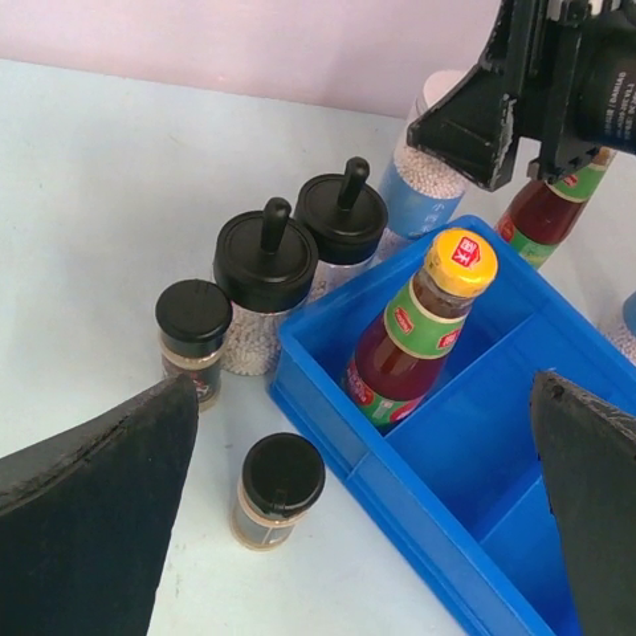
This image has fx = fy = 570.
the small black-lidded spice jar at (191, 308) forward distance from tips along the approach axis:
12.2 centimeters
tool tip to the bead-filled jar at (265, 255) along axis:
16.2 centimeters
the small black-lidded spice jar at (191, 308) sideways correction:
left by 9.5 centimeters
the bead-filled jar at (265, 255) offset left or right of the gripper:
left by 5.8 centimeters
